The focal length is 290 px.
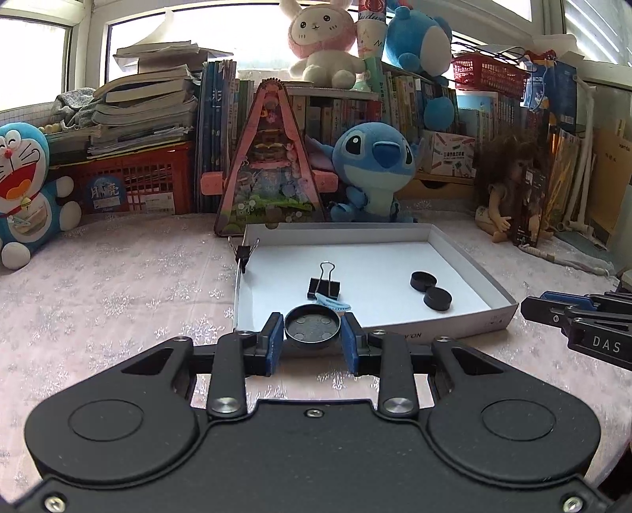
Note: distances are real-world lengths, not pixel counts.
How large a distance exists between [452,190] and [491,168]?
10.8cm

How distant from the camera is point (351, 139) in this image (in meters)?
0.454

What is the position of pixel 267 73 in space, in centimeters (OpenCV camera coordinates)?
(-11.3, -42.1, 61.2)

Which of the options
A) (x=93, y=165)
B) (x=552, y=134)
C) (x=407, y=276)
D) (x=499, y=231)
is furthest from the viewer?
(x=552, y=134)

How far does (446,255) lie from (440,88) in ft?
1.333

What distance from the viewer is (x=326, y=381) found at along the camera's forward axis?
0.223m

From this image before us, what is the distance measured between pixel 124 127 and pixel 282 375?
48.0 centimetres

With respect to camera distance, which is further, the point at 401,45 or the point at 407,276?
the point at 401,45

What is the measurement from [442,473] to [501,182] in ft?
2.118

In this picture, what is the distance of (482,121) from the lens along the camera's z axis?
22.07 inches

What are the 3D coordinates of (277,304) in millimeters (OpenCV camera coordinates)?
(-38, 58, 306)

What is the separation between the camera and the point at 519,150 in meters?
0.472

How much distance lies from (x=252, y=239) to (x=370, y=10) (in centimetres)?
56.3

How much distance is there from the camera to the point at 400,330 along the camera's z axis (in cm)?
24.4

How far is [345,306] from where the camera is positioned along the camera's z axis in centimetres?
29.2

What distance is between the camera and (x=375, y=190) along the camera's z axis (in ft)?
1.553

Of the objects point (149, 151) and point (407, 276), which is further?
point (149, 151)

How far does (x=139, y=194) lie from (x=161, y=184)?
0.052 metres

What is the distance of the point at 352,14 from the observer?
52.4 centimetres

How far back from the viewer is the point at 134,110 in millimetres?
402

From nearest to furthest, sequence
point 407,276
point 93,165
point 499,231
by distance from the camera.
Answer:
point 407,276 < point 93,165 < point 499,231

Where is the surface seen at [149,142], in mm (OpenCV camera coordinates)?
(-282, -181, 424)

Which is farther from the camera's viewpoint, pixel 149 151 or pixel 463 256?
pixel 149 151
